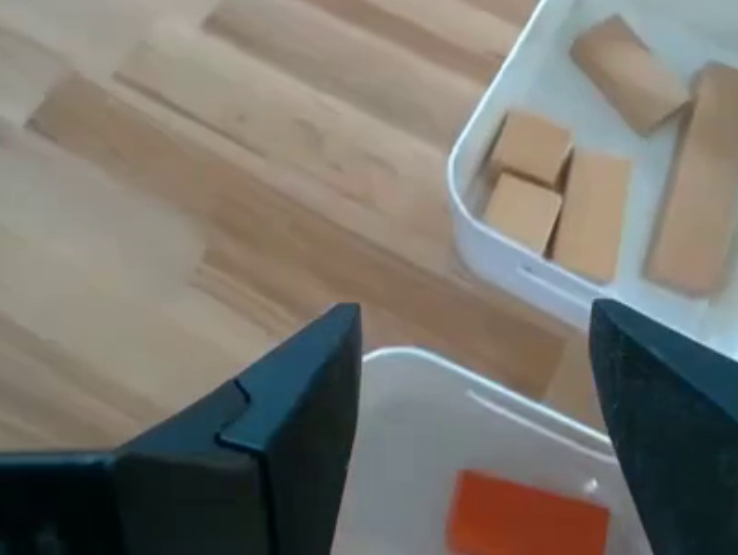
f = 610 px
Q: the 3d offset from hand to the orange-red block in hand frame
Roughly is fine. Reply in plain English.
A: The fingertips will meet the orange-red block after a gripper-frame move of 3 centimetres to the right, 14 centimetres down and 9 centimetres forward.
